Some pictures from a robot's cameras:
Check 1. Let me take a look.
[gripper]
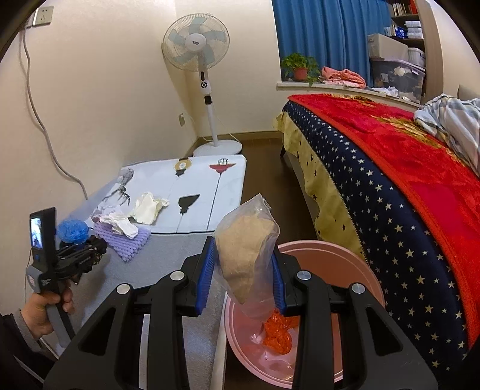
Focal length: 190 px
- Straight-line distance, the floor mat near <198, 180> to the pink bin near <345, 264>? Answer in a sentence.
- The 3D distance between the floor mat near <198, 180> and the pink bin near <345, 264> comes to 0.411 m.
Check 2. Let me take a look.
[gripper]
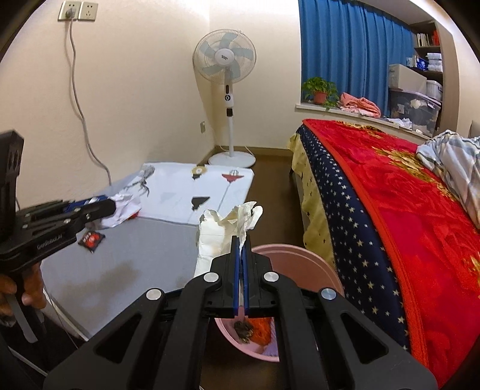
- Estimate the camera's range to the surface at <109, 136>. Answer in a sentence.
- The range from the camera to the surface at <109, 136> is 0.521 m.
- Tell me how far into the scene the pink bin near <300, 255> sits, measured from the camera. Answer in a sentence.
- In camera coordinates, the pink bin near <300, 255> has a depth of 0.378 m.
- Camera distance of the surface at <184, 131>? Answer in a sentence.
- Looking through the camera, the surface at <184, 131> is about 1.113 m away.
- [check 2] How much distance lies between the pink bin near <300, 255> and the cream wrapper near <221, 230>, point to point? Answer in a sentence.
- From the pink bin near <300, 255> to the cream wrapper near <221, 230> it is 0.263 m.
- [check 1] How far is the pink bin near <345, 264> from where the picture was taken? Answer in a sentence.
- From the lens, the pink bin near <345, 264> is about 0.276 m away.
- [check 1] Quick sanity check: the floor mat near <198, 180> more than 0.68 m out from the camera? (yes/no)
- no
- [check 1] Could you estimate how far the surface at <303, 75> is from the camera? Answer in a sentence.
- From the lens, the surface at <303, 75> is about 1.388 m away.
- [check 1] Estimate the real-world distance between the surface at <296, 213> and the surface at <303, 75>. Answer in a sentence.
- The straight-line distance between the surface at <296, 213> and the surface at <303, 75> is 1.362 m.
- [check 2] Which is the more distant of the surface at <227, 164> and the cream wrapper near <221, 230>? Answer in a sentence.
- Between the surface at <227, 164> and the cream wrapper near <221, 230>, the one lying at greater depth is the surface at <227, 164>.
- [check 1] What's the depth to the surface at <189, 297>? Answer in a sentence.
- The surface at <189, 297> lies at roughly 0.066 m from the camera.
